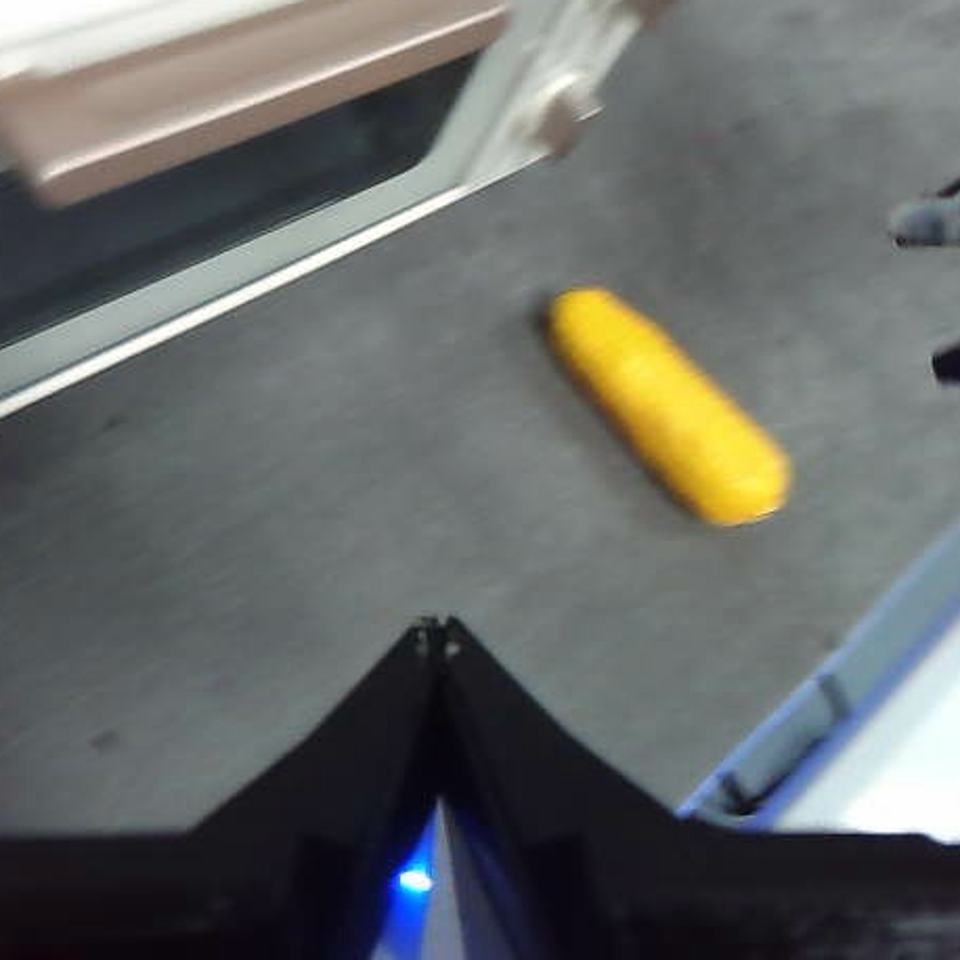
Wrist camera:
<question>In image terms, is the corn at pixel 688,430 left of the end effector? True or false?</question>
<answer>False</answer>
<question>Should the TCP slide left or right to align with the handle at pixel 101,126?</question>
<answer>Left</answer>
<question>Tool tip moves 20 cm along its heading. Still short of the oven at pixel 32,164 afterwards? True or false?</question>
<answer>False</answer>
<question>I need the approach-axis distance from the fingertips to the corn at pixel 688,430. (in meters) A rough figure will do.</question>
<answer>0.30 m</answer>
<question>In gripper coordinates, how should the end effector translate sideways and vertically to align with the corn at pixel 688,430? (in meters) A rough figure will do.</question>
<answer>Right: 0.11 m, down: 0.07 m</answer>
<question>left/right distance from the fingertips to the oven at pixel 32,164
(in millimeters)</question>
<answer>Left: 81 mm</answer>
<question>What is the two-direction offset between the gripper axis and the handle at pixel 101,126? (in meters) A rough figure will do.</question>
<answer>Left: 0.07 m, up: 0.07 m</answer>
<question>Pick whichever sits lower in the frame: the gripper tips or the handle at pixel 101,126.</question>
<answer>The gripper tips</answer>
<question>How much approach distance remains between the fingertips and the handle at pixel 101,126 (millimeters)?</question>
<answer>104 mm</answer>
